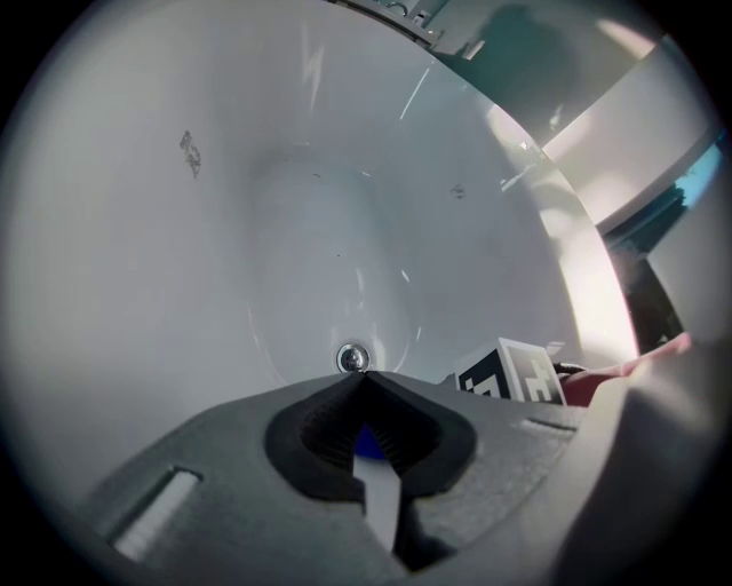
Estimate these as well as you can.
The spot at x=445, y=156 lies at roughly 37 cm from the camera.
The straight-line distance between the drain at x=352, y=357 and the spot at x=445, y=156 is 55 cm.
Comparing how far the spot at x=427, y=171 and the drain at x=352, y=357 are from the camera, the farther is the spot at x=427, y=171.
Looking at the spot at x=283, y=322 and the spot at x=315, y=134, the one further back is the spot at x=315, y=134.
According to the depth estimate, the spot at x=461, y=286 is 34 cm from the camera.
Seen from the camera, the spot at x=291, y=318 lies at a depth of 31 cm.
